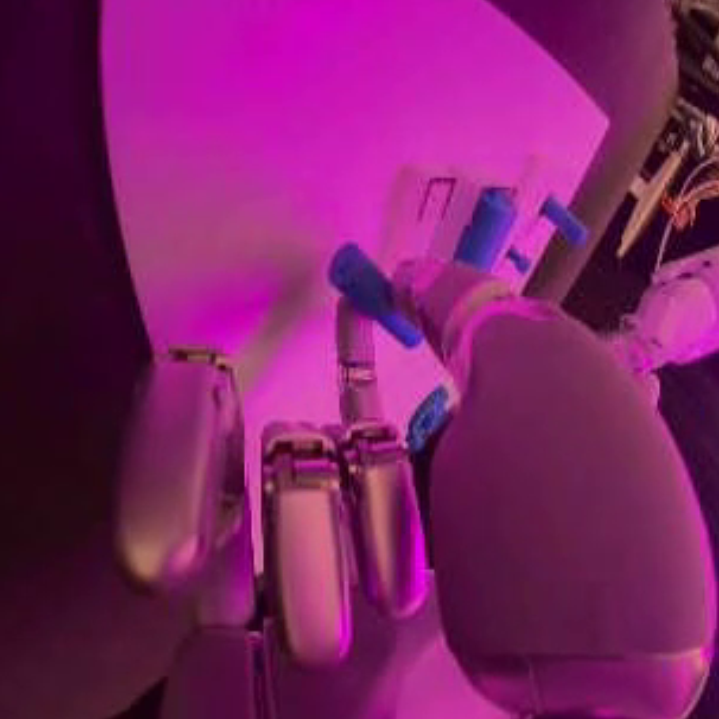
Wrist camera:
pixel (172, 285) camera distance ... 0.10 m
camera range to pixel (501, 86) ... 0.13 m
pixel (563, 62) depth estimate ... 0.14 m
